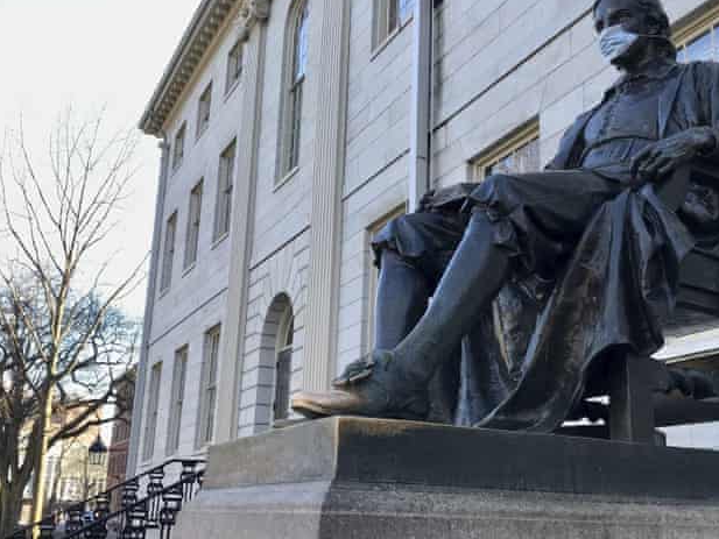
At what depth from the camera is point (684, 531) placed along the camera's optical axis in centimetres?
239

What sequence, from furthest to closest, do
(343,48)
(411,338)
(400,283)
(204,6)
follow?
(204,6) > (343,48) > (400,283) > (411,338)

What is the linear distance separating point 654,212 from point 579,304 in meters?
0.40

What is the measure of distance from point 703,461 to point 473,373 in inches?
33.3

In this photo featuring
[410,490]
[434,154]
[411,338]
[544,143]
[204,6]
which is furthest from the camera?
[204,6]

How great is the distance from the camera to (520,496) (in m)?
2.25

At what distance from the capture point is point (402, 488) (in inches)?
84.2

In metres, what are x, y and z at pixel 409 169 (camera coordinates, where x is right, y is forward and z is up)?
(0.60, 10.56, 1.21)

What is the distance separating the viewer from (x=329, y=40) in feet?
46.6

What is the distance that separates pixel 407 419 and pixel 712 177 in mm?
1499

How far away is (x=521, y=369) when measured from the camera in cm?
301

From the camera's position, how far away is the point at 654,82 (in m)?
3.57

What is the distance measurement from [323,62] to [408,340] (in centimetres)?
1225

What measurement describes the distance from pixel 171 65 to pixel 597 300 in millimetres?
23675

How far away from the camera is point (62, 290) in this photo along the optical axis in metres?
23.1

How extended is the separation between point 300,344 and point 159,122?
1602 cm

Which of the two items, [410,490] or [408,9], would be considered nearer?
[410,490]

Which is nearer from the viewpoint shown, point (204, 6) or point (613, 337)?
point (613, 337)

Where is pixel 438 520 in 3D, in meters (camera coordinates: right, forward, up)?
(0.19, 2.08, -0.60)

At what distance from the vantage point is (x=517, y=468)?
2297 millimetres

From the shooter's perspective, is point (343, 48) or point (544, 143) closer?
point (544, 143)

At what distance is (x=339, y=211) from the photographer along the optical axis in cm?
1283

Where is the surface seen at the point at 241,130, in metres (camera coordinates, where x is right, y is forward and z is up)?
(-2.43, 18.37, 2.87)
